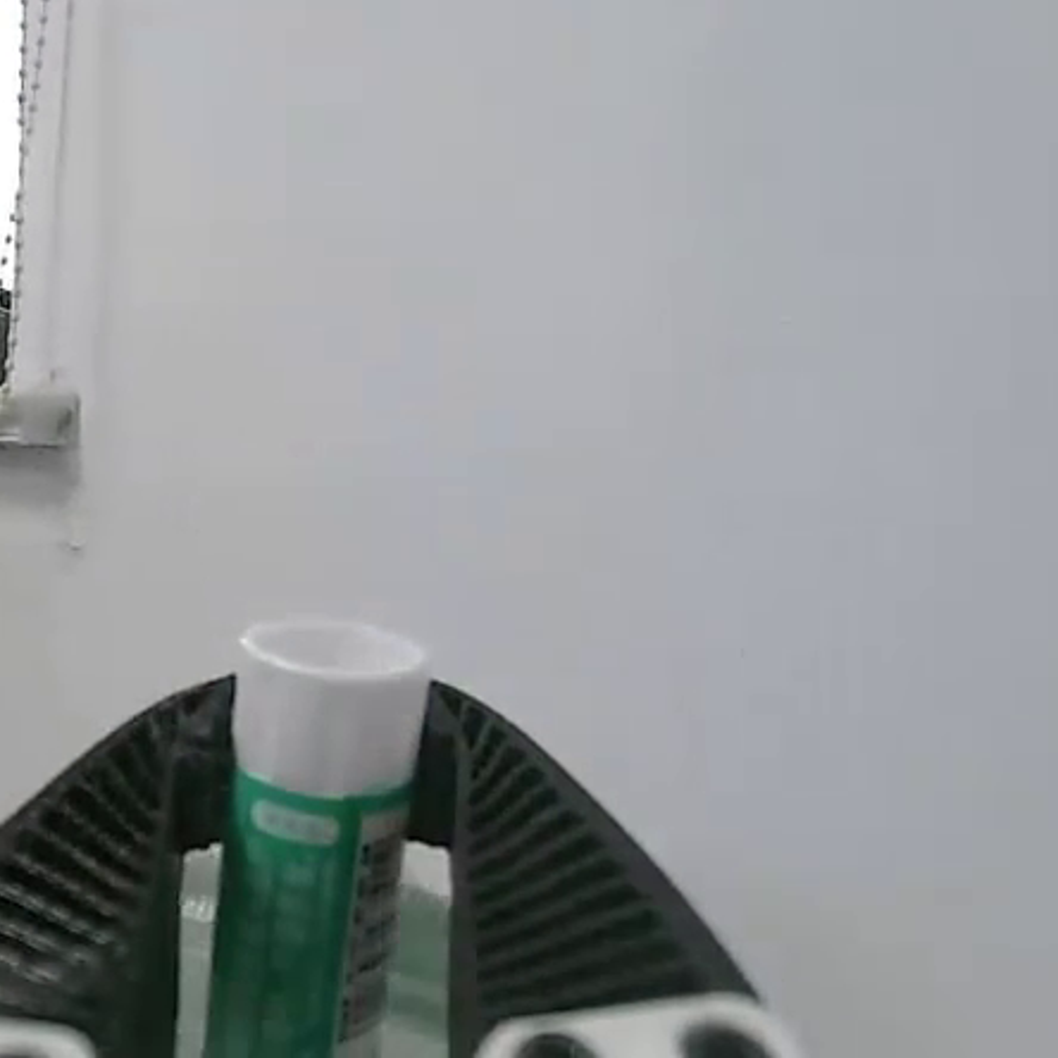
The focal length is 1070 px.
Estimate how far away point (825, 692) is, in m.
0.380
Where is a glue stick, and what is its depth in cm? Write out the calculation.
Pixel: (310, 856)
Endpoints: (226, 836), (402, 851)
Apparent size = √((402 − 226)² + (851 − 836)²) = 177 px
Actual size ≈ 1.9 cm
Depth = focal length × actual size / apparent size = 1070 × 1.9 / 177 = 11.5 cm
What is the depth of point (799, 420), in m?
0.387
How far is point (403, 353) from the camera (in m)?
0.485
